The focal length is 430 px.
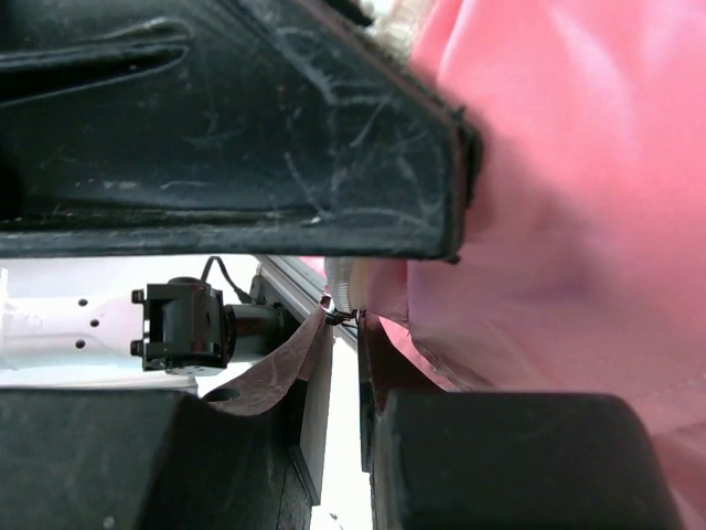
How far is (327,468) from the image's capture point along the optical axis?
393 mm

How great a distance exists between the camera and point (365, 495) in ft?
1.137

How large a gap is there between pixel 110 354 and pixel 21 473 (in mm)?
389

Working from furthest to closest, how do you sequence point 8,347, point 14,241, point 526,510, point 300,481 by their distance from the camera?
point 8,347, point 300,481, point 14,241, point 526,510

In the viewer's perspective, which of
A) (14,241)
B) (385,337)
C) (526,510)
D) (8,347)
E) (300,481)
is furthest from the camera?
(8,347)

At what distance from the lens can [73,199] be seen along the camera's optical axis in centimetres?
6.2

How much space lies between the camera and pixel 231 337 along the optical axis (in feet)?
1.429

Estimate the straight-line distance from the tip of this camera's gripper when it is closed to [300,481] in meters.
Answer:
0.071

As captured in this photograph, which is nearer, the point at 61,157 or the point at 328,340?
the point at 61,157

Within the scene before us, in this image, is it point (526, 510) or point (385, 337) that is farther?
point (385, 337)

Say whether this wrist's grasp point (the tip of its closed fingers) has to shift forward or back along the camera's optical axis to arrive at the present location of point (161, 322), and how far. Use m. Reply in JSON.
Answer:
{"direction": "forward", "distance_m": 0.235}

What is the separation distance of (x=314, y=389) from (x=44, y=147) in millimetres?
69

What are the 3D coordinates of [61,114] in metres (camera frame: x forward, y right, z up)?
(0.061, -0.043, 0.021)

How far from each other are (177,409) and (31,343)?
39.4cm

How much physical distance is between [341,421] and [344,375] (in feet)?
0.130

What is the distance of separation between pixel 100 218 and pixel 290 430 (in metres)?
0.043

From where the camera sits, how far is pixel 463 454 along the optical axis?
0.031m

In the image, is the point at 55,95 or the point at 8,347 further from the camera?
the point at 8,347

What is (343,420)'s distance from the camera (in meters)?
0.376

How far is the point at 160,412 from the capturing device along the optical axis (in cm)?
3.4

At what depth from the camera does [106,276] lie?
0.652m

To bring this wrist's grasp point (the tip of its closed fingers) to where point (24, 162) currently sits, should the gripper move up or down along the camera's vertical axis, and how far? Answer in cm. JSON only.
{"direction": "up", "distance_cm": 3.4}

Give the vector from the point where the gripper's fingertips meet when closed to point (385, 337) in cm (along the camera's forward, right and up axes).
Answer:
(-3.6, 1.2, -0.1)

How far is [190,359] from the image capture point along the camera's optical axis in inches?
15.22

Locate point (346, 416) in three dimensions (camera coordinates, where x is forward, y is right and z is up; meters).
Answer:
(0.373, -0.014, -0.134)

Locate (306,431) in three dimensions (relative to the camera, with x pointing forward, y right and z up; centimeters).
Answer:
(8.5, -1.1, -3.4)

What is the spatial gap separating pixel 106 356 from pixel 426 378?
14.39 inches
